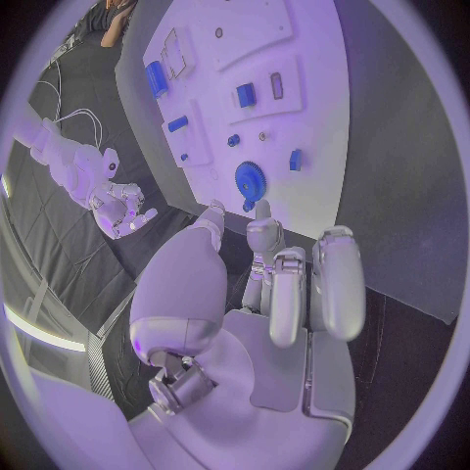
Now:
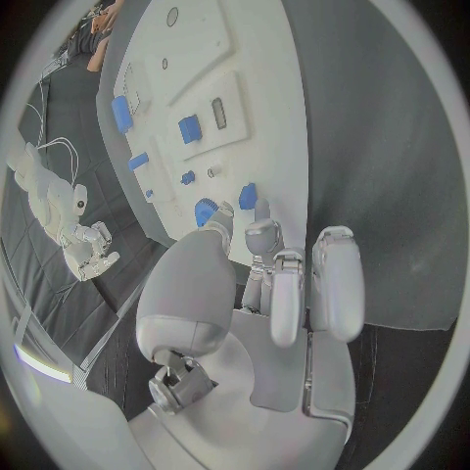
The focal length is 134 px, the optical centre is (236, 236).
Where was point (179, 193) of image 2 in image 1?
[219, 156]
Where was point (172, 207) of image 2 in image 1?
[208, 170]
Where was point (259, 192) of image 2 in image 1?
[305, 158]
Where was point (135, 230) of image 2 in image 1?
[155, 200]
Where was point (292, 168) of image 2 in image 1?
[335, 142]
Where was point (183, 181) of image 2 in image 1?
[229, 143]
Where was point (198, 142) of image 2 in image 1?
[251, 108]
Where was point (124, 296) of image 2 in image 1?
[142, 264]
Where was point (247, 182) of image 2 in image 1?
[295, 148]
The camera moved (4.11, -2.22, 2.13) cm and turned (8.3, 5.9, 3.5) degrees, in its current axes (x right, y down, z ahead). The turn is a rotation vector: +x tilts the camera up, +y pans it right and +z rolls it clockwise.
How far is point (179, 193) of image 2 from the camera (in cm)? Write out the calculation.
In image 1: (219, 156)
Lens distortion: too large to triangulate
Depth ≈ 23.4 cm
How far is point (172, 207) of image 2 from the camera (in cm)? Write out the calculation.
In image 1: (208, 170)
Lens distortion: too large to triangulate
Depth ≈ 27.9 cm
